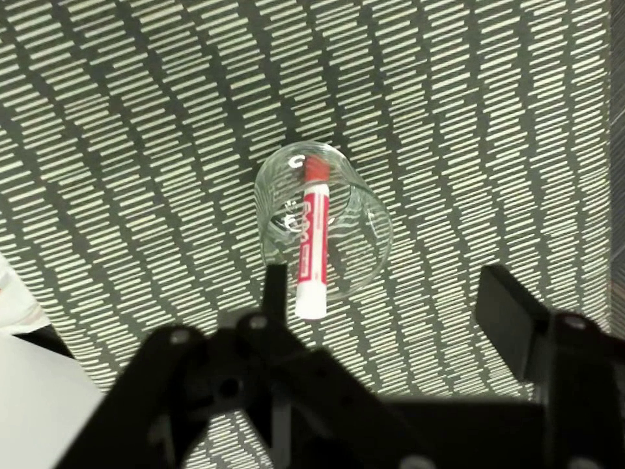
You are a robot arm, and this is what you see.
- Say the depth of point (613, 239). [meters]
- 1.219 m
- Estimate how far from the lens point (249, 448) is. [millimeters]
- 471 mm
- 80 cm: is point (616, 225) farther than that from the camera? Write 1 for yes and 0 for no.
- 1
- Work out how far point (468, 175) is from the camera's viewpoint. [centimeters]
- 38.3 cm
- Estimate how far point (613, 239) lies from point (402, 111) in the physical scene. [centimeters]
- 111.1 cm
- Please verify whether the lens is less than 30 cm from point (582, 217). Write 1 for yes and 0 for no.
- 0
